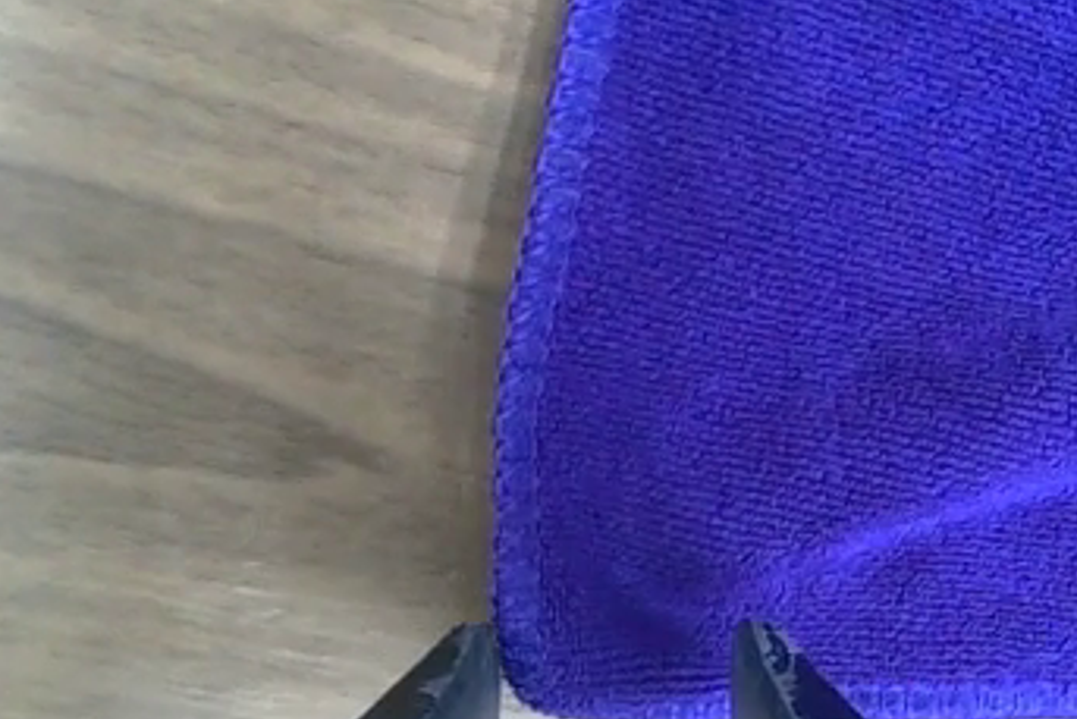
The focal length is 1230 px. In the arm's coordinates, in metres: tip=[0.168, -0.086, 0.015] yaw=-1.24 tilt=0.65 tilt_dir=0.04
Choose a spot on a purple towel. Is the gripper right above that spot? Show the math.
Purple towel: at (1069, 277)
Spot straight below the gripper: (603, 643)
Offset right in the picture: about 0.060 m
Offset up in the picture: about 0.044 m
Picture right, in the arm's axes = (cos(yaw), sin(yaw)) = (cos(-1.24), sin(-1.24)) = (0.325, -0.946)
Picture up, in the arm's axes = (-sin(yaw), cos(yaw)) = (0.946, 0.325)
Move = offset right * picture right + offset up * picture up = 0.060 * (0.325, -0.946) + 0.044 * (0.946, 0.325) = (0.061, -0.042) m
Target = tip + move = (0.168, -0.086) + (0.061, -0.042) = (0.229, -0.128) m
Distance to move = sqrt(0.061^2 + (-0.042)^2) = 0.074 m
Lined up (within 0.02 m)? 0.074 >= 0.02, so no
